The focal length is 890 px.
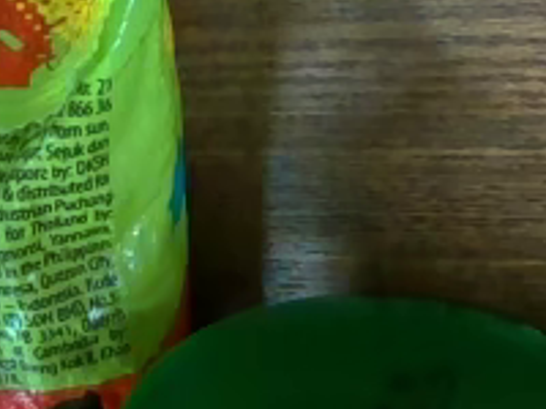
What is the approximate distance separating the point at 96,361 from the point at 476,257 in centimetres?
4.8

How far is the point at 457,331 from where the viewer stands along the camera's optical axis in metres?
0.10

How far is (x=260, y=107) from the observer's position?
0.12 meters

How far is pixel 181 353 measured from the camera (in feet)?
0.30

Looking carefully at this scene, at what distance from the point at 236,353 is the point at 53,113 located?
0.03 meters

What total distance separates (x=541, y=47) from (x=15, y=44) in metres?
0.06

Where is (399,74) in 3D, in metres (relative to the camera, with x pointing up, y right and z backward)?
(0.016, 0.016, -0.110)

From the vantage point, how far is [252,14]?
114 mm

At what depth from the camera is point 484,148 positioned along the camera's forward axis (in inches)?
4.33

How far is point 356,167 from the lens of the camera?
0.12m

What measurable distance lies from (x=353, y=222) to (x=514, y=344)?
0.03 metres

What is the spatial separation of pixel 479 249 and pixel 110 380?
4.8cm

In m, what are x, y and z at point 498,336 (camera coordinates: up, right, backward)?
(-0.015, 0.026, -0.100)

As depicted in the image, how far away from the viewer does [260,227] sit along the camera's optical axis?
0.406 feet

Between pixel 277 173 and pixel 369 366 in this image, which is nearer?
pixel 369 366

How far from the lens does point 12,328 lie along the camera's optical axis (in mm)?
106

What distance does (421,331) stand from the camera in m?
0.10

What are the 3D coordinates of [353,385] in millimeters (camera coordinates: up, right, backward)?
(-18, 8, -90)
